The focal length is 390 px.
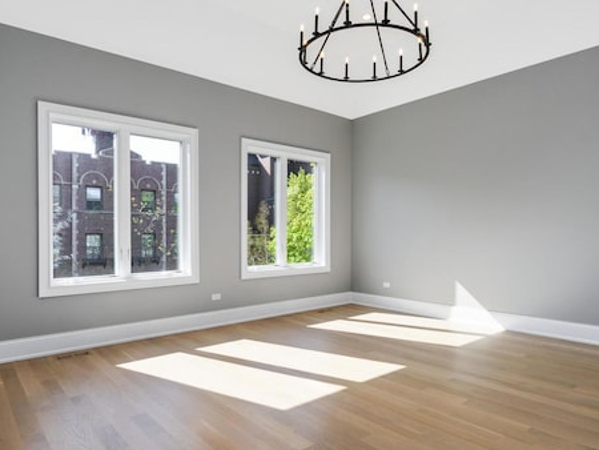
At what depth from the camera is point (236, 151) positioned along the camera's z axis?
5.49 m

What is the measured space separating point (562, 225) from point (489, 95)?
6.52ft

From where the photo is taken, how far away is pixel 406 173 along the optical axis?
6.16 m

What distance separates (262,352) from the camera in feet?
13.3

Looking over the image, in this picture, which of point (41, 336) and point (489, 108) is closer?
point (41, 336)

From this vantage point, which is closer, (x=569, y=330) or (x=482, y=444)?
(x=482, y=444)

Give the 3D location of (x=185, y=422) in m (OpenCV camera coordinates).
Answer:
(-0.75, 1.32, 2.58)

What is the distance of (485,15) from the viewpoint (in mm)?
4278

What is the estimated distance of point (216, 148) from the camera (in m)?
5.30

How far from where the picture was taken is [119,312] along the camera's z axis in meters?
4.50

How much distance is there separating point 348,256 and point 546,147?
352cm

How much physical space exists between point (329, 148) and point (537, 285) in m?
3.80

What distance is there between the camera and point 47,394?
3048mm

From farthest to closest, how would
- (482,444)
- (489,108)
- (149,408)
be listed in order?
(489,108)
(149,408)
(482,444)

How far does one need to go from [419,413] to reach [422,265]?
11.3 ft

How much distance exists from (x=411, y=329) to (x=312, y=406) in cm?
260

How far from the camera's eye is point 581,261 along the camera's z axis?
14.1 feet

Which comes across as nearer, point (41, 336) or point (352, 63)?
point (41, 336)

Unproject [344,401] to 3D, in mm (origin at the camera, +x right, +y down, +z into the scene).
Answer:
(343, 1332, 2868)

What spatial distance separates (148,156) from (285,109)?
2256 millimetres

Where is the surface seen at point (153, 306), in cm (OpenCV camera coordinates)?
(-175, 100, 475)

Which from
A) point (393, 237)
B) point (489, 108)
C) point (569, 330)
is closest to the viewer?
point (569, 330)

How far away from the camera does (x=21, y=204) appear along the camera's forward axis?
3.97 m
